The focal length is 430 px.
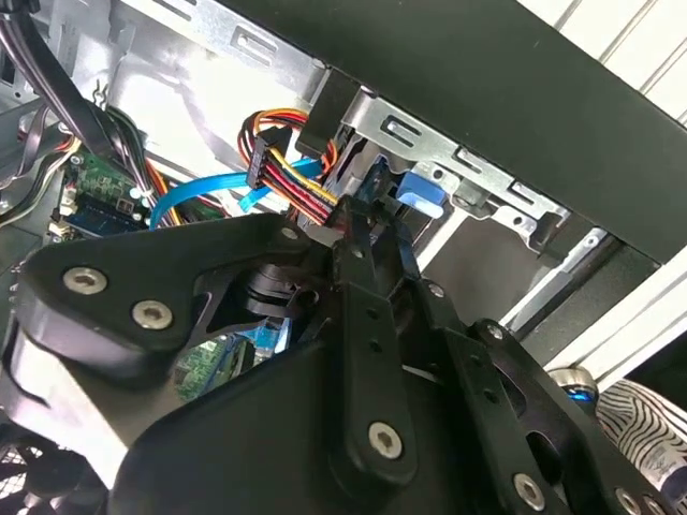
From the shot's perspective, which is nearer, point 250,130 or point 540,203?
point 540,203

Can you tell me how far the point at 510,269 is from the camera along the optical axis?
19.2 cm

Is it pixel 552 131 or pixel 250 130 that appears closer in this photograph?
pixel 552 131

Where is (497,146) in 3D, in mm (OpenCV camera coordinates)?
(45, -31, 122)

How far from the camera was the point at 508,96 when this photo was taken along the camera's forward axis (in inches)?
4.51

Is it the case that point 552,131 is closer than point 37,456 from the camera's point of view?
Yes

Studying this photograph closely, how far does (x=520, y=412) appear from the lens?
0.10 meters

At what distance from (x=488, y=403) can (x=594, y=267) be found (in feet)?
0.31

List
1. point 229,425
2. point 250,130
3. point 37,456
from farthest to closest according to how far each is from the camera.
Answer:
point 37,456 > point 250,130 > point 229,425

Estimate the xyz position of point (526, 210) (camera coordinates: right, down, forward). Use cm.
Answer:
(6.1, -1.5, 14.0)

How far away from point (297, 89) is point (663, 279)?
0.39 m

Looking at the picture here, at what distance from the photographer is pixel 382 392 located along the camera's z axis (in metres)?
0.07

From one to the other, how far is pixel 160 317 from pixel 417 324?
67 millimetres

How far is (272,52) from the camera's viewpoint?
0.368 feet

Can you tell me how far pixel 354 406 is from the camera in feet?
0.22

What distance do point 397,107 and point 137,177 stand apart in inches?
6.60

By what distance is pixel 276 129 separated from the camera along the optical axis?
0.490ft

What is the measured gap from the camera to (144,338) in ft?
0.21

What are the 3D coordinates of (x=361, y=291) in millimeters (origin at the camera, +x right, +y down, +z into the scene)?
(4, 8, 97)

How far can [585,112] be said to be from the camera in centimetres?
11.7

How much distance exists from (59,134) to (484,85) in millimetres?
248

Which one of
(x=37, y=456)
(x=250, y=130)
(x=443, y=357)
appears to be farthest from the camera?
(x=37, y=456)

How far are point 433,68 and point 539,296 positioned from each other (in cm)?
9.6
